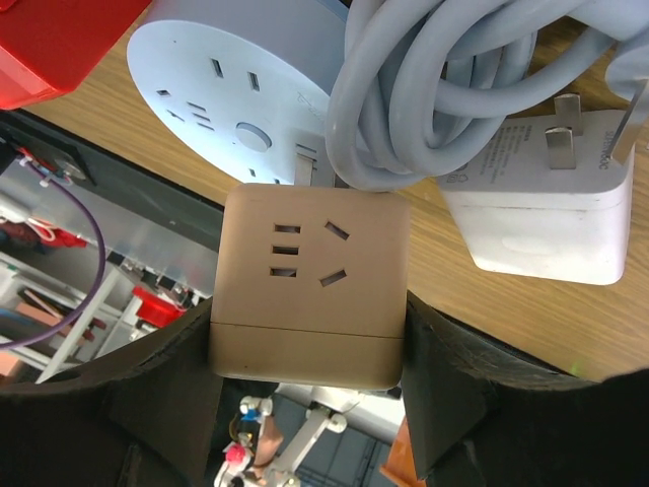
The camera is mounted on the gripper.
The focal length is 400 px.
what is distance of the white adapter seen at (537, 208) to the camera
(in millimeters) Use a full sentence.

In this image, the depth of the white adapter seen at (537, 208) is roughly 124 mm.

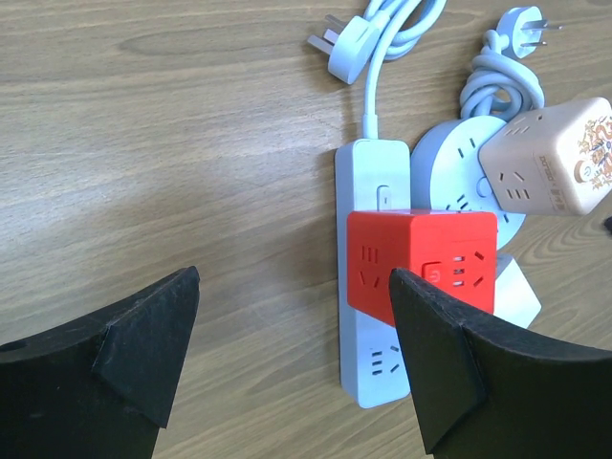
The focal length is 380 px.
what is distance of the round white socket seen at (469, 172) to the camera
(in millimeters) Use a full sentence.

In this image, the depth of the round white socket seen at (469, 172) is roughly 259 mm.

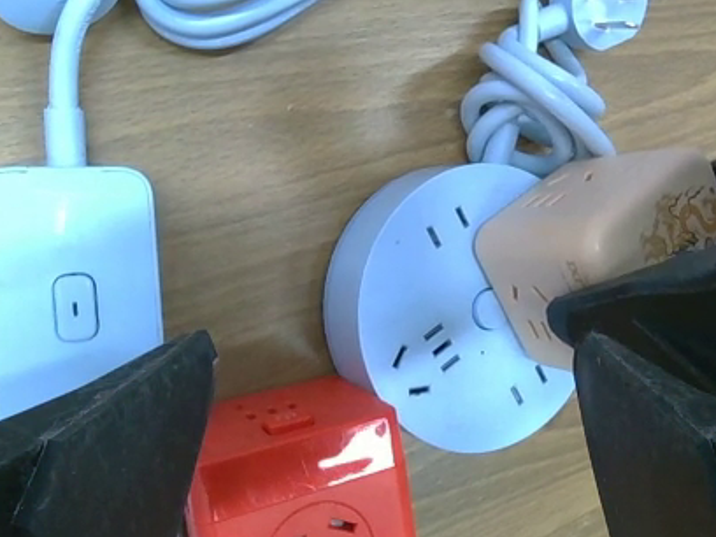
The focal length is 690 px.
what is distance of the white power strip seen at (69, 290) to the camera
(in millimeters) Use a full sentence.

In this image, the depth of the white power strip seen at (69, 290) is roughly 191 mm.

